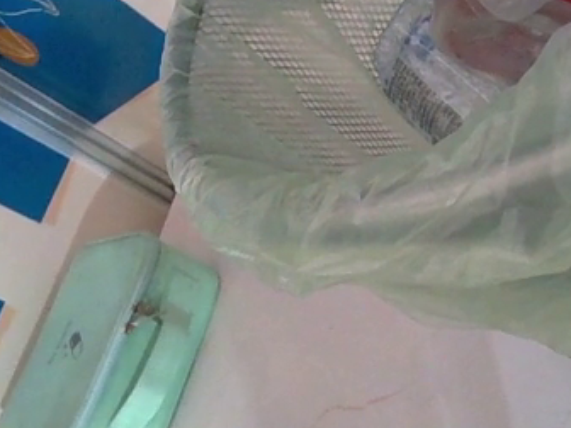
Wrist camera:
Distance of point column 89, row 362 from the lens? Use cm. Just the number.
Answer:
64.1
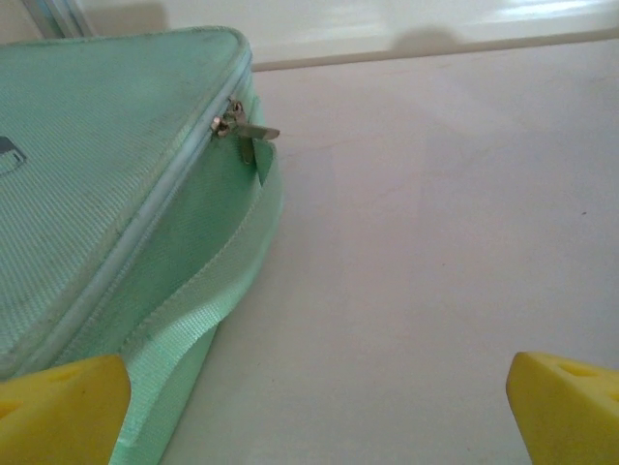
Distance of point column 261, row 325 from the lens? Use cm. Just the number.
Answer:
19.4
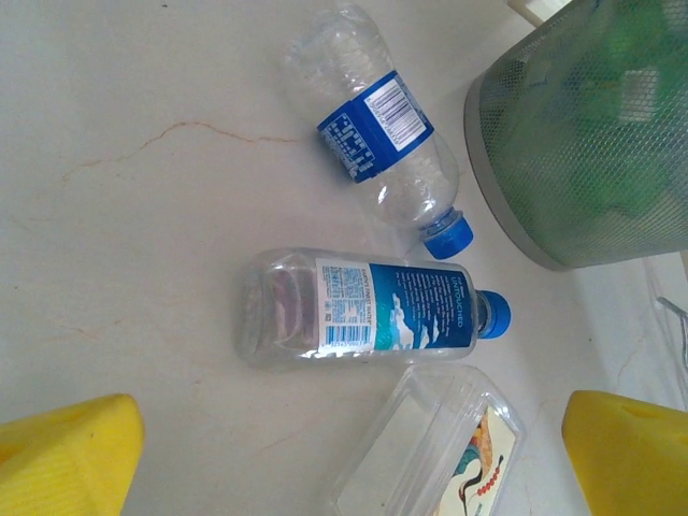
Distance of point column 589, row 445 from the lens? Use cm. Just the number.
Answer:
8.5
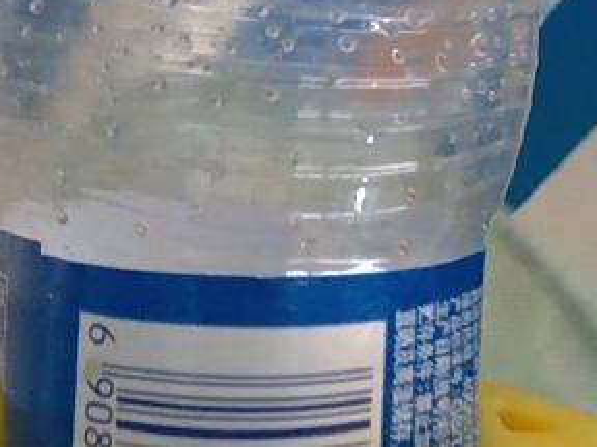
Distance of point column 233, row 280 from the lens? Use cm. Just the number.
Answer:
6.3
